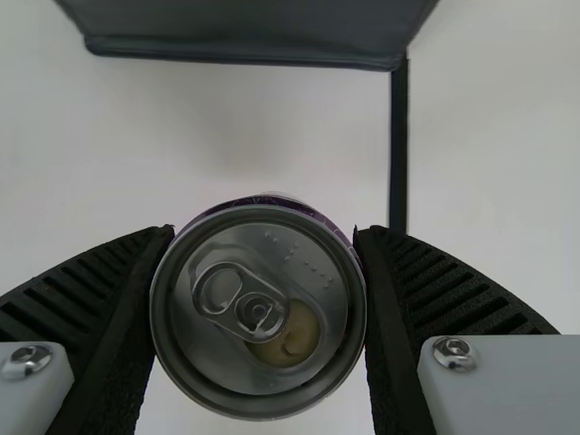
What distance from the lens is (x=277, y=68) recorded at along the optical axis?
37.0 centimetres

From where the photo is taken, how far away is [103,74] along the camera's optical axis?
0.36 meters

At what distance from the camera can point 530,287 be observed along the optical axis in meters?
0.37

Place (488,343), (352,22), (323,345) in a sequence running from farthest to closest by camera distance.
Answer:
(352,22) > (323,345) > (488,343)

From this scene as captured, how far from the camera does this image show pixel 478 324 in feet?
0.25

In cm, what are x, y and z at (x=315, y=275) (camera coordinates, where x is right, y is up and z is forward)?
(0.6, -1.4, 9.9)

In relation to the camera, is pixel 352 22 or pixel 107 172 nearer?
pixel 352 22

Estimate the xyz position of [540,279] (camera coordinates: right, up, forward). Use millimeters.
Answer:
(240, -59, 371)

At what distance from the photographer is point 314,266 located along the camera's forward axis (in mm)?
98

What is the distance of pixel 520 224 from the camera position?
37.3cm

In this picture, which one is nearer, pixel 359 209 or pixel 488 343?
pixel 488 343

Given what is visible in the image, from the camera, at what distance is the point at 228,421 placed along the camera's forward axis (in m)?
0.35

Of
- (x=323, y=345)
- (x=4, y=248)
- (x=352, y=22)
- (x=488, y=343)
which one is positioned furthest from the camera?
(x=4, y=248)

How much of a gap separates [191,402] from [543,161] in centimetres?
40.4

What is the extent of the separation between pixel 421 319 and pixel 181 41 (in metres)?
0.34

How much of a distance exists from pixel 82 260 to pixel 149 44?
316 millimetres

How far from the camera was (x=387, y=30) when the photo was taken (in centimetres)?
31.4

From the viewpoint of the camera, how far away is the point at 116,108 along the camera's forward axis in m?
0.36

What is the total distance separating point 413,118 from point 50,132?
1.120 ft

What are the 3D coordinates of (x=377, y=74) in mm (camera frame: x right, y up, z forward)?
(84, 138, 373)

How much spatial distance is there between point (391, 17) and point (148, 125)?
231 millimetres

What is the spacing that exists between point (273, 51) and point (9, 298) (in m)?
0.32

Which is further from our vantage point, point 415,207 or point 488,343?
point 415,207
